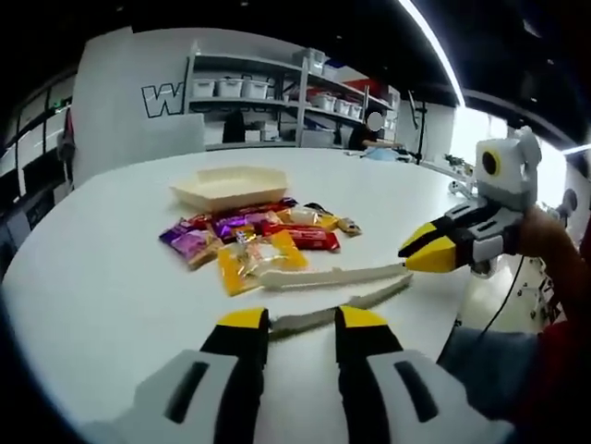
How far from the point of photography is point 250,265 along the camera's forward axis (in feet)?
0.507

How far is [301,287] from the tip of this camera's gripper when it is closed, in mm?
32

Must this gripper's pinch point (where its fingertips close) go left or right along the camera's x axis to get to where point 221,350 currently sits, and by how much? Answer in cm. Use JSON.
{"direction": "left", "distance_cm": 2.9}

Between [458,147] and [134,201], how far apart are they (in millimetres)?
5876

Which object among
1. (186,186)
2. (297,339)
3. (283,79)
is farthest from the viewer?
(283,79)

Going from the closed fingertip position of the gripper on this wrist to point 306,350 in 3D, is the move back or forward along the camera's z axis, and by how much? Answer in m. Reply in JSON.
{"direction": "back", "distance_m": 0.020}

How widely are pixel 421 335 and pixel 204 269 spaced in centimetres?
19.4

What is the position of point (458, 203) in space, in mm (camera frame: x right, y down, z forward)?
(530, -65, 484)

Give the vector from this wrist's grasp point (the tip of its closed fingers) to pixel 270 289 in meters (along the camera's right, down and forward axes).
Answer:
(-0.021, 0.004, 0.027)

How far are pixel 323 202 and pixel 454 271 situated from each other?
9.55 inches

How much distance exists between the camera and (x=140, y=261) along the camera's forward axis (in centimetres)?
15.3

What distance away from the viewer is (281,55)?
89.76 inches

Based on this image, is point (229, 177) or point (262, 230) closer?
point (262, 230)

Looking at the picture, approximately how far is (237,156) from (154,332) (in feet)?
2.668

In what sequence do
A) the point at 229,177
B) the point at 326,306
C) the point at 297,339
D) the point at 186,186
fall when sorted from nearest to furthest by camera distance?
1. the point at 297,339
2. the point at 326,306
3. the point at 186,186
4. the point at 229,177

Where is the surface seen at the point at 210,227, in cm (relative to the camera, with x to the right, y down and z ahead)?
(-10.4, 0.5, 21.0)

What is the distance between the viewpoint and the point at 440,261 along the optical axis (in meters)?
0.126

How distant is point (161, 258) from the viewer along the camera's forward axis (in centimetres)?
16.5

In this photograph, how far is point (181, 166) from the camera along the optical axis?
611mm

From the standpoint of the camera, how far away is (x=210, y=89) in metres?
1.580

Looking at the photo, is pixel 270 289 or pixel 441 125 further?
pixel 441 125

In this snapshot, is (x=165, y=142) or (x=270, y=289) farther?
(x=165, y=142)

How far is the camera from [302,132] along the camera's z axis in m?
2.426

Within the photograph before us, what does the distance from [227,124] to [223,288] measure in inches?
100.73

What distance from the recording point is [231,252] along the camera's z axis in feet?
0.558

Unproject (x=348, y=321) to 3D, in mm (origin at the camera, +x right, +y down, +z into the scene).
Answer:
(25, 50, 88)

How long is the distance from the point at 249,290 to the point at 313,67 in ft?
9.928
